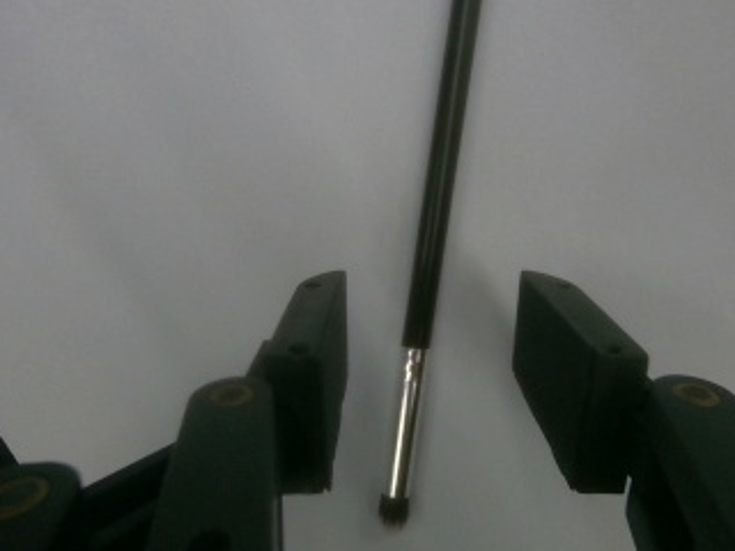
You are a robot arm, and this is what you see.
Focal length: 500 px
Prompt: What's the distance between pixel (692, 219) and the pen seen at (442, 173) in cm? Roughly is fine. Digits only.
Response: 6

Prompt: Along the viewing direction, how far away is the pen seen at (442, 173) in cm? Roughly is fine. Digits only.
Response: 12

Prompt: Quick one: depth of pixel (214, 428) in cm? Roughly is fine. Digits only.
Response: 6

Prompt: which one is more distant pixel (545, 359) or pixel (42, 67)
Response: pixel (42, 67)

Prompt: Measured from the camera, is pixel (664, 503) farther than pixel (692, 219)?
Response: No

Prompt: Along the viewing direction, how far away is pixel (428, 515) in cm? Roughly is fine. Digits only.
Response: 13

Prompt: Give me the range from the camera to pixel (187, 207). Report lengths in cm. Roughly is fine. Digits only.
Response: 13

